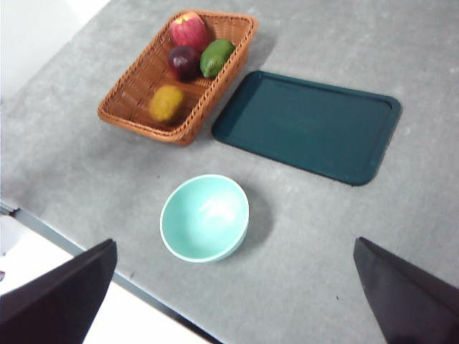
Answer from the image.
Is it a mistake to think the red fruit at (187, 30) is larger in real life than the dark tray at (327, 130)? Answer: yes
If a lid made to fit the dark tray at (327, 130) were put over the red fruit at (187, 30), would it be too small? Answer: no
